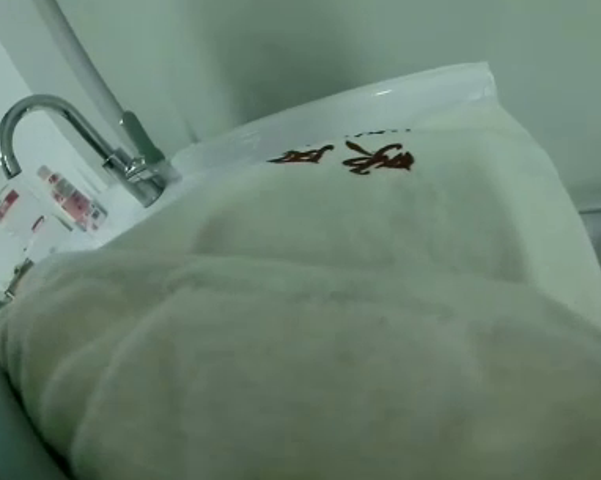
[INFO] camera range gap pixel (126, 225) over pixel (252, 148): 0.055 m
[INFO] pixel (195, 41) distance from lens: 0.320 m
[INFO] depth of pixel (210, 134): 0.484 m
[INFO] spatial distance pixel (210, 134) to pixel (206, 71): 0.144 m
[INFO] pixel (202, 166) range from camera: 0.368 m
